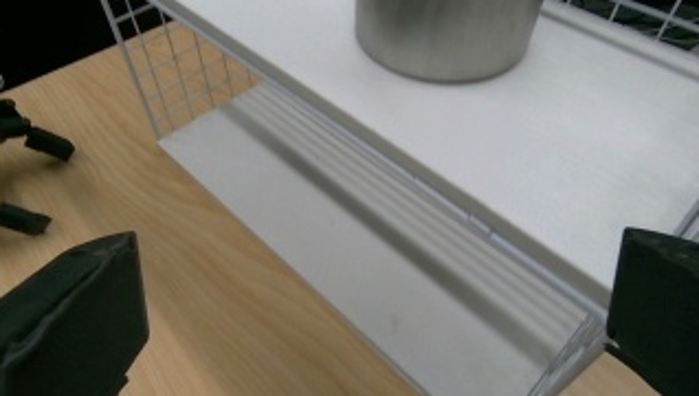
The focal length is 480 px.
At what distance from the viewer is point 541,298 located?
370mm

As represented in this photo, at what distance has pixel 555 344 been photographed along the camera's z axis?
0.34 meters

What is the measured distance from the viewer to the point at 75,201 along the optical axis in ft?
1.44

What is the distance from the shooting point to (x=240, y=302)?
1.230 ft

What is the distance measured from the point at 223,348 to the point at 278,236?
0.10m

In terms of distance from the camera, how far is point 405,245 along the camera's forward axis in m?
0.40

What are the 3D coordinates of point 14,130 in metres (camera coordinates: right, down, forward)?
(-0.306, -0.061, 0.425)

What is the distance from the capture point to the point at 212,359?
346 millimetres

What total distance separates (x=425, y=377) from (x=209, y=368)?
0.15m

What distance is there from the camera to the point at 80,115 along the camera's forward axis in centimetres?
51.4

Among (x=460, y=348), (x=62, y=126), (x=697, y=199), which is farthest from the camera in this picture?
(x=62, y=126)

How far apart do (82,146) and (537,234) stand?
1.546ft

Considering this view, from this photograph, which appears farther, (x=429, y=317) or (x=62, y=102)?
(x=62, y=102)

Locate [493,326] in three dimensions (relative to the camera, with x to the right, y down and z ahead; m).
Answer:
(0.106, 0.095, 0.353)

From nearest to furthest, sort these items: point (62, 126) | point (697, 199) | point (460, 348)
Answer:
1. point (697, 199)
2. point (460, 348)
3. point (62, 126)

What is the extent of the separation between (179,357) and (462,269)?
22.8cm

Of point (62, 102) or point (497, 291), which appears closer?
point (497, 291)

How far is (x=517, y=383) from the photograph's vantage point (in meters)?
0.32

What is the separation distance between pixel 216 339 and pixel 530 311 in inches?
9.37

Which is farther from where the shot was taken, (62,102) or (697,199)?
(62,102)

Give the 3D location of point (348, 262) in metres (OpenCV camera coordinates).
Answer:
(-0.001, 0.053, 0.389)

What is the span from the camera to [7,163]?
46.7 centimetres

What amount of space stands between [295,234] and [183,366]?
135 millimetres
